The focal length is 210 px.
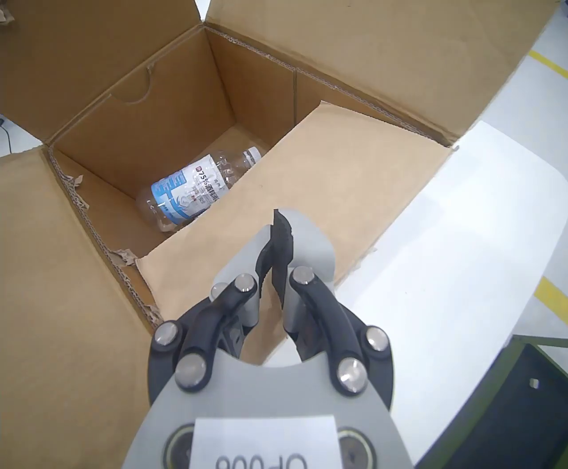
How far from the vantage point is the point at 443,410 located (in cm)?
21.6

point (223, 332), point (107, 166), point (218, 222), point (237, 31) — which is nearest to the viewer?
point (223, 332)

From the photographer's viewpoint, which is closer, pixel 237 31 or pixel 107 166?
pixel 237 31

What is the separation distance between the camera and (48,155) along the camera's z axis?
0.658ft

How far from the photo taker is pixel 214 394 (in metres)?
0.055

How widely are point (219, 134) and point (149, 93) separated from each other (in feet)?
0.435

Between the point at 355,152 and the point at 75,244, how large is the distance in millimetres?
225

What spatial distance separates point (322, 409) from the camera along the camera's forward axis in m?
0.051

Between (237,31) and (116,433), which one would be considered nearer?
(116,433)

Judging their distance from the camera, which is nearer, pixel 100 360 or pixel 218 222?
pixel 100 360

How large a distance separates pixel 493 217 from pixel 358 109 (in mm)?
272

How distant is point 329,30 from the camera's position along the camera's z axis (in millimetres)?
171

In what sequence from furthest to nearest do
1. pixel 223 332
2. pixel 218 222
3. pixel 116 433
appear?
1. pixel 218 222
2. pixel 116 433
3. pixel 223 332

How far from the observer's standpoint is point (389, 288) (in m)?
0.268

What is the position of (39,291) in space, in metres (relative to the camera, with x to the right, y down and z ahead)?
(-0.154, 0.041, 0.132)

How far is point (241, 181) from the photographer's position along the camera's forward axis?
0.617ft

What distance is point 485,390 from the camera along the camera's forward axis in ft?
0.709

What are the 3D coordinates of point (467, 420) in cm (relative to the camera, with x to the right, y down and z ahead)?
(22.2, 21.7, 20.9)

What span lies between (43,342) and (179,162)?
301 millimetres

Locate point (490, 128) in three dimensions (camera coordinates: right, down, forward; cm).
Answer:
(36.2, -16.6, 31.7)

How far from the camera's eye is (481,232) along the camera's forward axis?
27.2 centimetres

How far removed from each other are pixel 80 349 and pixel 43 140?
8.95 inches

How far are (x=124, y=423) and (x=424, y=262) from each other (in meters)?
0.330
